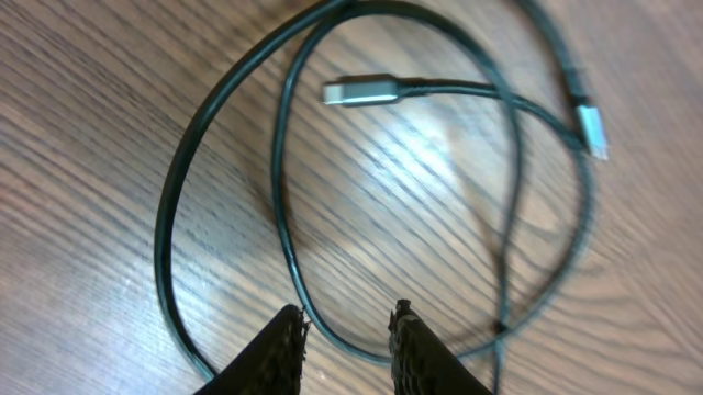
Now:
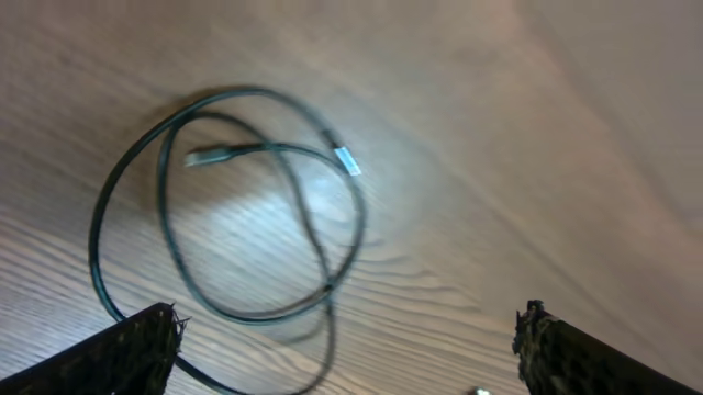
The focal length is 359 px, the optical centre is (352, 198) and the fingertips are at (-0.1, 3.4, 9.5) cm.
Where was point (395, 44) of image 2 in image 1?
out of view
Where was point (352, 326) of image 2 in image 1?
[520, 384]
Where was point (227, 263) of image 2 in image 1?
[359, 268]
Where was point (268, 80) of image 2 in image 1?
out of view
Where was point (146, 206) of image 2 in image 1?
[252, 162]
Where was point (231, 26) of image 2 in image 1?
out of view
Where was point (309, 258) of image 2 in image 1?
[482, 278]
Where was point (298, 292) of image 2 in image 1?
[451, 324]
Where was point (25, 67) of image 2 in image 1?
out of view
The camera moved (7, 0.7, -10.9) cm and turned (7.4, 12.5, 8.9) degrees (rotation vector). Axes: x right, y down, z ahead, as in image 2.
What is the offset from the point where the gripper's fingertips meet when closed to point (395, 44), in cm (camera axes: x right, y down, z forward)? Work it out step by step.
In image 1: out of view, so can't triangulate
Depth by eye ≈ 29.5 cm
Right of the camera = (x − centre x) × depth / focal length = (395 − 352) × 29.5 / 359 = 3.5 cm
Down from the camera = (y − centre y) × depth / focal length = (44 − 198) × 29.5 / 359 = -12.7 cm
From the fingertips = (right, down, depth) − fingertips = (3.5, -12.7, 29.5) − (-0.1, 3.4, 9.5) = (3.6, -16.1, 20.0) cm
Between the fingers? no
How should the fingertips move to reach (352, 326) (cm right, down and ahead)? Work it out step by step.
In image 1: (520, 384)
Lens distortion: small
With the camera's turn undone = (520, 384) rotated by (-7.4, -12.5, -8.9) degrees = (470, 405)
Shift in x = 470 − 352 = 118 px
Pixels from centre = 470 − 352 = 118 px
Depth = (focal length × move right − pixels from centre × move ahead) / shift = (359 × 7 − 118 × (-10.9)) / 118 = (2513 − (-1286.2)) / 118 = 3799.2 / 118 = 32.2 cm
Right of the camera ≈ -0.1 cm
Down from the camera ≈ 11.6 cm
From the fingertips = (right, down, depth) − fingertips = (-0.1, 11.6, 32.2) − (-0.1, 3.4, 9.5) = (0.0, 8.2, 22.7) cm
Between the fingers? no
